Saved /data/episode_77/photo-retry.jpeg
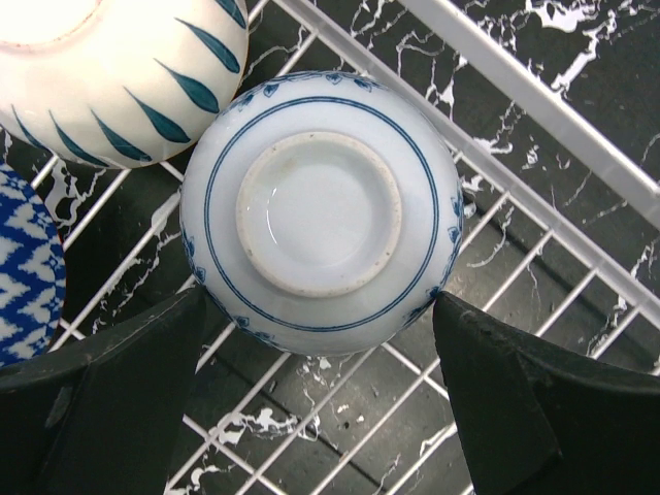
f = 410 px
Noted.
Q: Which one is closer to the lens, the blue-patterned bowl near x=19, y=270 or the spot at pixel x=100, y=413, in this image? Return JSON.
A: {"result": "spot at pixel x=100, y=413"}
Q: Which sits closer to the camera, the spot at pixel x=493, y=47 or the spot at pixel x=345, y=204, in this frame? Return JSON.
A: {"result": "spot at pixel x=345, y=204"}
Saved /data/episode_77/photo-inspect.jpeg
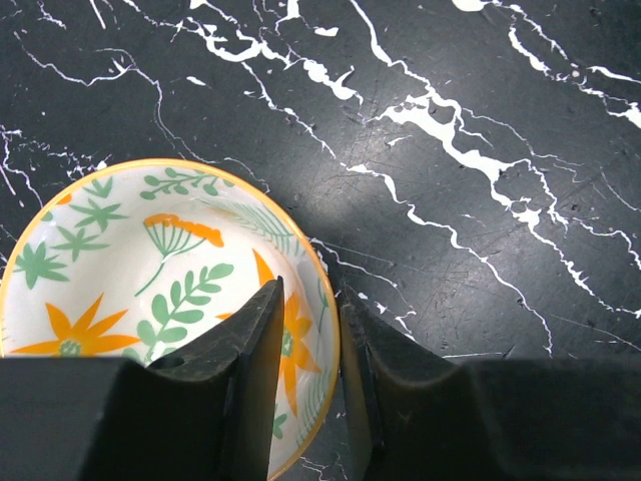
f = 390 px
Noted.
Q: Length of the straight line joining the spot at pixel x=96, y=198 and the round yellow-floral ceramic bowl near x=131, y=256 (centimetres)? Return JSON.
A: {"result_cm": 3.5}
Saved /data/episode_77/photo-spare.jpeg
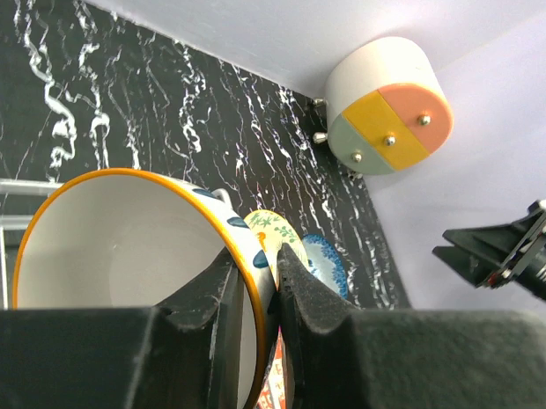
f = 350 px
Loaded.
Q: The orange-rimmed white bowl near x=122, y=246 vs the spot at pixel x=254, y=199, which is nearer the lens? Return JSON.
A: {"result": "orange-rimmed white bowl near x=122, y=246"}
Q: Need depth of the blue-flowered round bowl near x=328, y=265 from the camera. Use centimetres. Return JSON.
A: {"result_cm": 53.4}
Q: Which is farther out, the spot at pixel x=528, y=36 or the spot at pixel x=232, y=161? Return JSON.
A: {"result": "spot at pixel x=528, y=36"}
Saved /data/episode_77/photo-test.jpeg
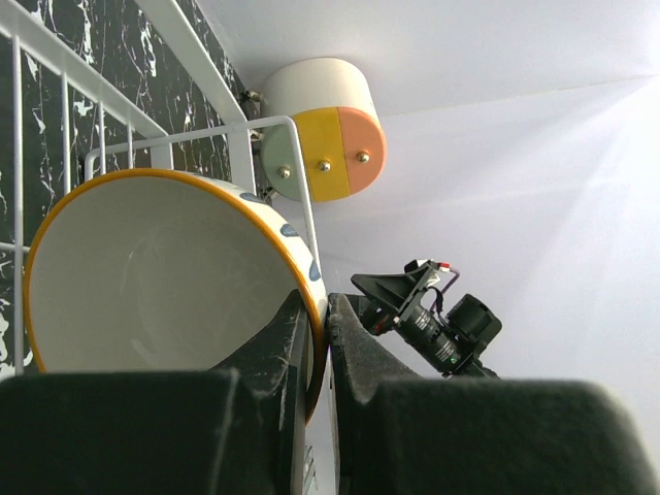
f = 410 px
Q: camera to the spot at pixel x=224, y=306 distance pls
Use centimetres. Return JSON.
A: {"result_cm": 16.4}
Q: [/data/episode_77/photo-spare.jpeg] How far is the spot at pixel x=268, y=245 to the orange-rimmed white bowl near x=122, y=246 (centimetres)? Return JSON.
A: {"result_cm": 29.1}
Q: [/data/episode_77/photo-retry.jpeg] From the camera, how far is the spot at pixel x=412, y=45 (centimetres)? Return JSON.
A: {"result_cm": 21.3}
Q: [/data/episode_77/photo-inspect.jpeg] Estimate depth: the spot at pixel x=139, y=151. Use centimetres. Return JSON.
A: {"result_cm": 20.2}
